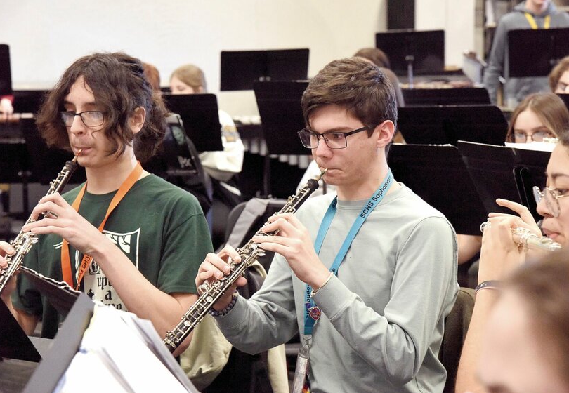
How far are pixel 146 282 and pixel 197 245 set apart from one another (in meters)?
0.19

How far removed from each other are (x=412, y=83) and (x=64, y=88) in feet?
17.6

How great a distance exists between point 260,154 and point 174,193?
13.3 feet

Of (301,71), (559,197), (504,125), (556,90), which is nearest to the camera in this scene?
(559,197)

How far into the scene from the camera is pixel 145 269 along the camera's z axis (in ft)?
6.75

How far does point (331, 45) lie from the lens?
8.56 m

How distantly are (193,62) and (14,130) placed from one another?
2.93 m

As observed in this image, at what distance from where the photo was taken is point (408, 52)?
7016 mm

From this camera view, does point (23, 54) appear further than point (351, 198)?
Yes

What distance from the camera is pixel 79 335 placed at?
3.60 feet

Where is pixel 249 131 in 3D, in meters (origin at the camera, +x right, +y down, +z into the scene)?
(-0.28, -0.50, 5.95)

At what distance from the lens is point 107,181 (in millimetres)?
2152

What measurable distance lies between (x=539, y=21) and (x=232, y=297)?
521cm

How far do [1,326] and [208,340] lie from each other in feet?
2.32

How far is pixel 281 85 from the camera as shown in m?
3.94

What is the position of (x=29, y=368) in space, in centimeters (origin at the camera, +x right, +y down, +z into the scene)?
(-59, 40, 178)

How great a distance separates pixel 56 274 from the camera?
6.95 ft

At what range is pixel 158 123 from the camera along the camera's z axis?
2342 millimetres

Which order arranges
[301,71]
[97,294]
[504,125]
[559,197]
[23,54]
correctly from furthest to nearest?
[23,54] → [301,71] → [504,125] → [97,294] → [559,197]

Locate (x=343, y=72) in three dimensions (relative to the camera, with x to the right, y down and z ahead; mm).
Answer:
(151, -315, 1948)

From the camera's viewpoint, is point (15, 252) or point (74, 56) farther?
point (74, 56)

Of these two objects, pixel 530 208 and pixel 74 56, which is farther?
pixel 74 56

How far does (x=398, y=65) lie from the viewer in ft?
23.2
